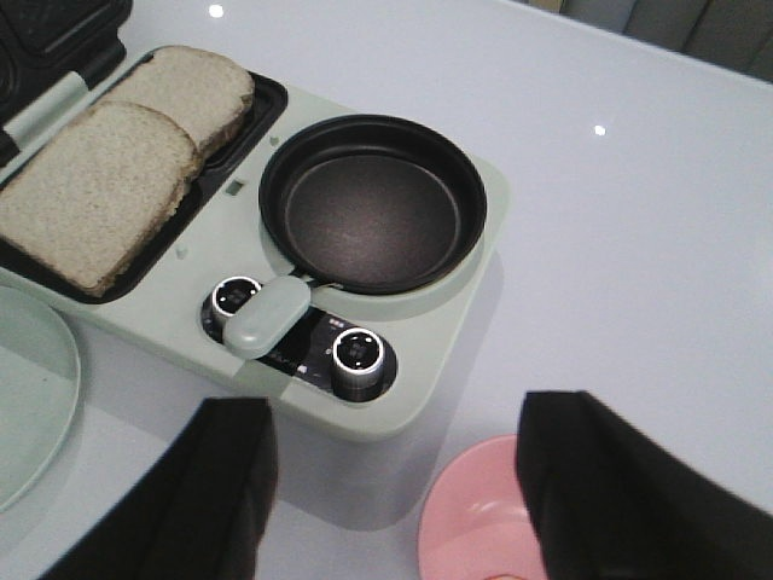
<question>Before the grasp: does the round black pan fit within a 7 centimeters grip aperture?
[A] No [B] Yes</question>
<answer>A</answer>
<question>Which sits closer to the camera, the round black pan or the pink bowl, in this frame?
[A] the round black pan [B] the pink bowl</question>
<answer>B</answer>
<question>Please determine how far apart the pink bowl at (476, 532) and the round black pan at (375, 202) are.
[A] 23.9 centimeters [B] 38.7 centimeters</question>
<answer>A</answer>
